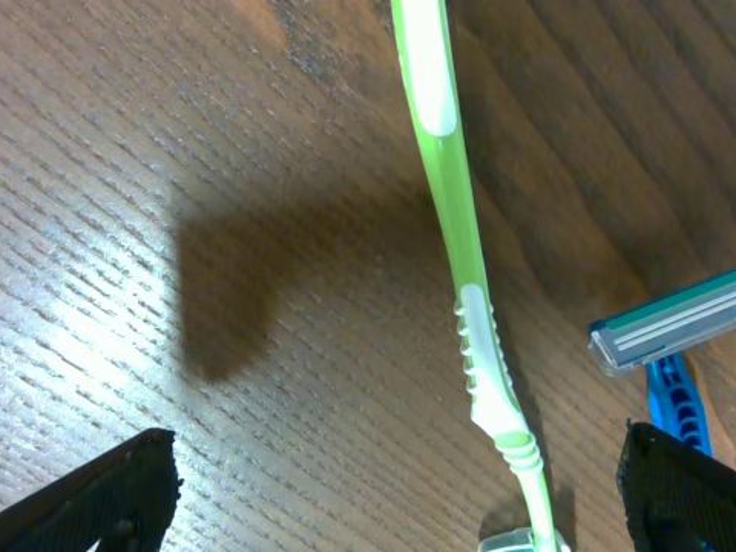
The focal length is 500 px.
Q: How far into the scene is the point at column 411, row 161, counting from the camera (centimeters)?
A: The depth is 10.7 centimetres.
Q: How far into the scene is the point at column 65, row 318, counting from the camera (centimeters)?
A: The depth is 10.6 centimetres.
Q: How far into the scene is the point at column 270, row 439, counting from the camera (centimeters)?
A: The depth is 11.8 centimetres.
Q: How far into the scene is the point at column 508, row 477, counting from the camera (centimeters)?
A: The depth is 12.8 centimetres.
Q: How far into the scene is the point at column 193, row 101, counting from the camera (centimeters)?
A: The depth is 10.0 centimetres.
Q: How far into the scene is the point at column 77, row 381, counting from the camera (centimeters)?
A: The depth is 11.0 centimetres.
